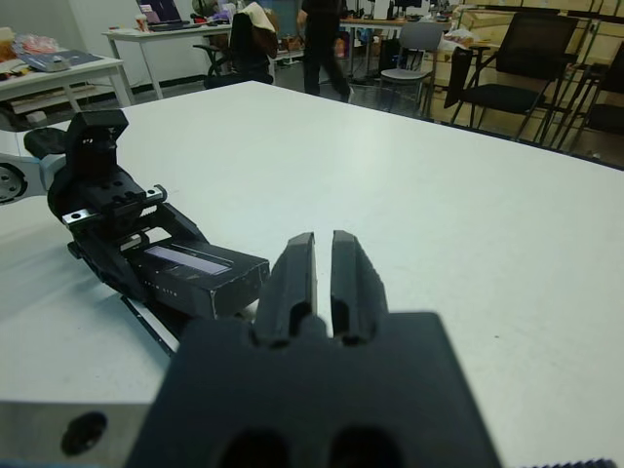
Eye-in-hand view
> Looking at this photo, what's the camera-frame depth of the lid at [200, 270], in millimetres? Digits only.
208
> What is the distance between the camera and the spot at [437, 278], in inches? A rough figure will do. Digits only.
10
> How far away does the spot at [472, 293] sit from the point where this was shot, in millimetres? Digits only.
249
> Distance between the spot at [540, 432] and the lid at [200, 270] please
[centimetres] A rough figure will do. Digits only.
24
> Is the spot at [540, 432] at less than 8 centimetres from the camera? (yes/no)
no
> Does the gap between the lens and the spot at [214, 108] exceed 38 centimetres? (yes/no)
yes
